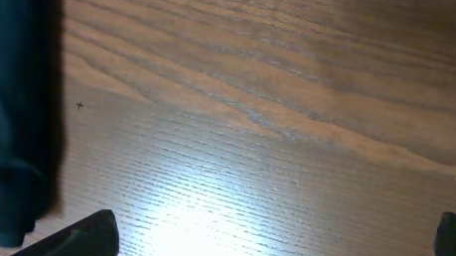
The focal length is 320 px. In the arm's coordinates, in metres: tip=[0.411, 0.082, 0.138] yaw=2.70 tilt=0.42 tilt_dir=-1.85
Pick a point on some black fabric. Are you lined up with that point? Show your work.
Black fabric: pixel (5, 187)
Spot straight below the gripper: (290, 163)
Offset right in the picture ≈ -0.217 m
Offset up in the picture ≈ -0.021 m
Picture right, in the arm's axes = (cos(yaw), sin(yaw)) = (cos(2.70), sin(2.70)) = (-0.904, 0.427)
Picture up, in the arm's axes = (-sin(yaw), cos(yaw)) = (-0.427, -0.904)
Move = offset right · picture right + offset up · picture up = -0.217 · (-0.904, 0.427) + (-0.021) · (-0.427, -0.904) = (0.205, -0.074) m
Target = tip + move = (0.411, 0.082) + (0.205, -0.074) = (0.616, 0.008) m
Distance to move = √(0.205² + (-0.074)²) = 0.218 m
Lined up (within 0.02 m)? 0.218 ≥ 0.02, so no
